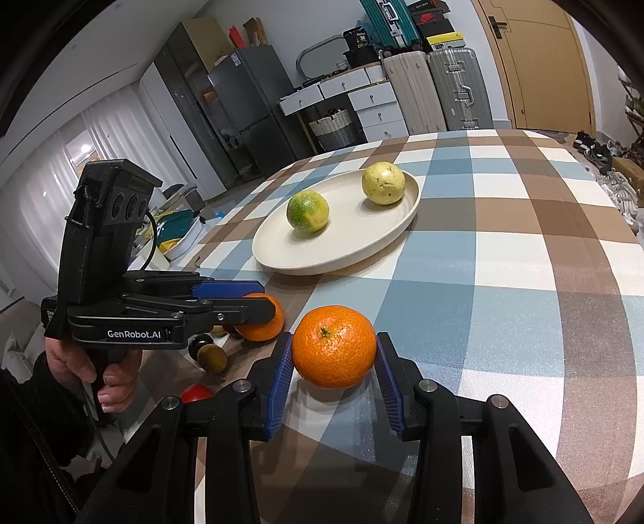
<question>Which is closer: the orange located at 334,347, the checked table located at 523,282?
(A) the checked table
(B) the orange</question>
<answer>B</answer>
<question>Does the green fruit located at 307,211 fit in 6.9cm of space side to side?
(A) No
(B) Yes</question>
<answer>B</answer>
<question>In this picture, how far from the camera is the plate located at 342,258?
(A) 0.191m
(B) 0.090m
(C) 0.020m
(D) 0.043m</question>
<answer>A</answer>
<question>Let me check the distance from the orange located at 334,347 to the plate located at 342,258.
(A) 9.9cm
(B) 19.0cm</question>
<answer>A</answer>
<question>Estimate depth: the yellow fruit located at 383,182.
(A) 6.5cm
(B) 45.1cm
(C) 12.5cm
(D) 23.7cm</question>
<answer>D</answer>
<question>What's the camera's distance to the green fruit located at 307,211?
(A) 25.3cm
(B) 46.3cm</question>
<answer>A</answer>
